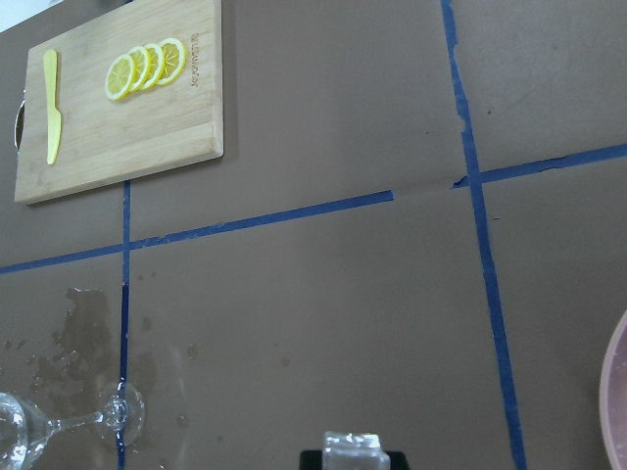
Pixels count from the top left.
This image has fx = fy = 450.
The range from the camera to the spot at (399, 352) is 39.0 cm.
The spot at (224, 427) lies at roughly 44.3 cm from the camera.
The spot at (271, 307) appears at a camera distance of 44.7 cm.
